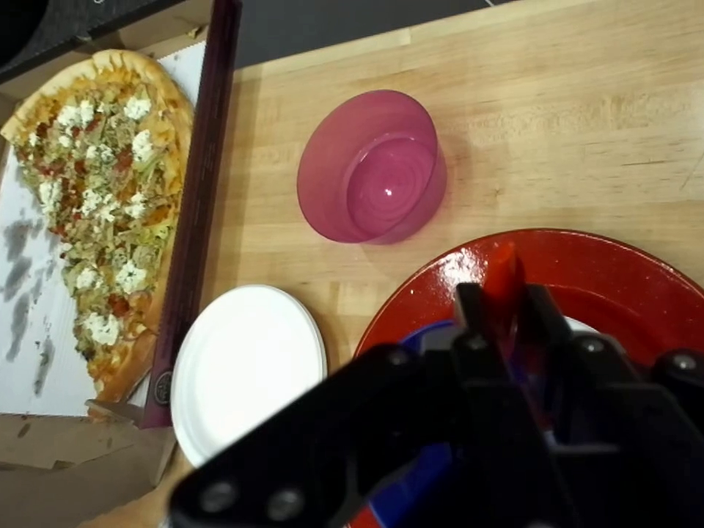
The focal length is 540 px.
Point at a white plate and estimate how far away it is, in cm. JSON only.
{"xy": [250, 358], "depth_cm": 45.0}
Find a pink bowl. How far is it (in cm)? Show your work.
Location: (370, 171)
Endpoints: (371, 92), (371, 243)
Size in pixels = 243 - 92 = 151 px
Physical size: about 11.5 cm
Depth = focal length * physical size / size in pixels = 540 * 11.5 / 151 = 41.1 cm
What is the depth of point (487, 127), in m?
0.403
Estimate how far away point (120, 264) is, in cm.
54.6
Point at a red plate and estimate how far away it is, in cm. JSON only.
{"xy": [618, 288], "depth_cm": 31.6}
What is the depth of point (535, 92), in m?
0.391
